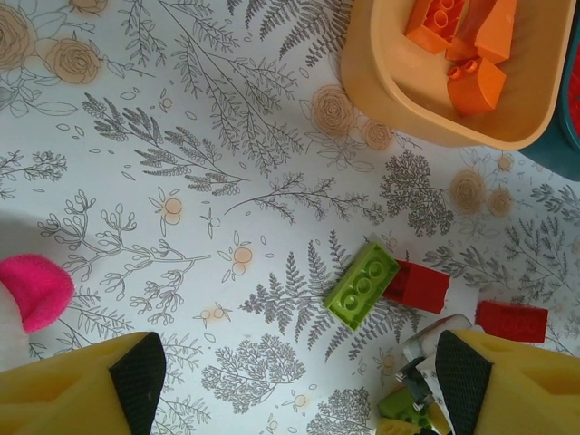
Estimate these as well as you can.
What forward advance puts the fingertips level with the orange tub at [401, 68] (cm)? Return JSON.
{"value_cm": 24.3}

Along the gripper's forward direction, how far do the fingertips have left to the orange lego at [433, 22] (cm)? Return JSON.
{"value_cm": 23.7}

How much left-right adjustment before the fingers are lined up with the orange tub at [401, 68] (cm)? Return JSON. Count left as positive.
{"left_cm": -8.6}

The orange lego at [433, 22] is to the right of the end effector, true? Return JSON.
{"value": true}

